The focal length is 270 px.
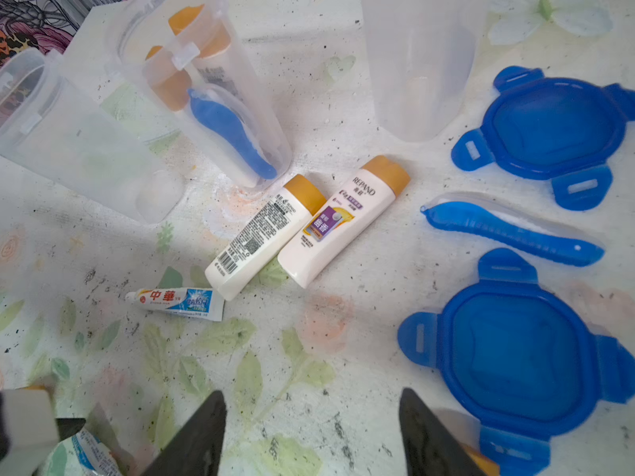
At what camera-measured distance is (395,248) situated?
0.22 metres

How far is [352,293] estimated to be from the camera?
0.705ft

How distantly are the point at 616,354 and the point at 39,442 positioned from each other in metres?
0.30

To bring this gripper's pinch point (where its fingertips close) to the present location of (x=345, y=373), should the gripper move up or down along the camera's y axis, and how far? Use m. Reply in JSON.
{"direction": "down", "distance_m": 0.040}

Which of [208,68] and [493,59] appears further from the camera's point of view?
[493,59]

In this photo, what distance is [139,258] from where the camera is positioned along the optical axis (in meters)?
0.29

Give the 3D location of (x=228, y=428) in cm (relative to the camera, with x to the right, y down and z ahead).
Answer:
(-7.1, 14.1, 20.5)

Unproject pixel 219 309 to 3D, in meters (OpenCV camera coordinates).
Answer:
(-0.090, 0.061, 0.239)

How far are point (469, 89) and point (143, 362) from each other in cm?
38.3

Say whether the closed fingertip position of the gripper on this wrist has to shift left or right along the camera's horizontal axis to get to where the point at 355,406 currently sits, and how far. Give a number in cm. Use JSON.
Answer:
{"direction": "right", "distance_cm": 2.9}

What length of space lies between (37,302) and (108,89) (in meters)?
0.32

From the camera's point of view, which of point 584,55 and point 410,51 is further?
point 584,55

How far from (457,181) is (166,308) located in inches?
10.94

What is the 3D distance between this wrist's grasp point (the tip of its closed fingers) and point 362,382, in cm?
11.3

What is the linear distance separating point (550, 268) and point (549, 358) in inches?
2.22

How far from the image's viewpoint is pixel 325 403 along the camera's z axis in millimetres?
193

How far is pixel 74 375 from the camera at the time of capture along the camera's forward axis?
0.861ft

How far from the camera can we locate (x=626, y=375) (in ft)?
0.51

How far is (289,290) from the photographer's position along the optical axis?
0.756ft

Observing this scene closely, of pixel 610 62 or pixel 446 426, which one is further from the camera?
pixel 610 62

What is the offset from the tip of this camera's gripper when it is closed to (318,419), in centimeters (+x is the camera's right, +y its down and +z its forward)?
(0.2, 7.0, 9.7)

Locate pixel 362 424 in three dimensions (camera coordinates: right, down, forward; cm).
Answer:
(3.2, 12.1, 18.2)

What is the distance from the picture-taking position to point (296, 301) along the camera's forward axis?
0.23 metres

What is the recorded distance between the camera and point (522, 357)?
0.17 m

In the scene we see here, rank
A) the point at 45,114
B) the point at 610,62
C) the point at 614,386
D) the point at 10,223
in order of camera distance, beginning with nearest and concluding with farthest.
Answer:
1. the point at 614,386
2. the point at 45,114
3. the point at 610,62
4. the point at 10,223

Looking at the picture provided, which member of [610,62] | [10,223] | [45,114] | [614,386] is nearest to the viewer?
[614,386]

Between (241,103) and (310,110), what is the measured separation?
103mm
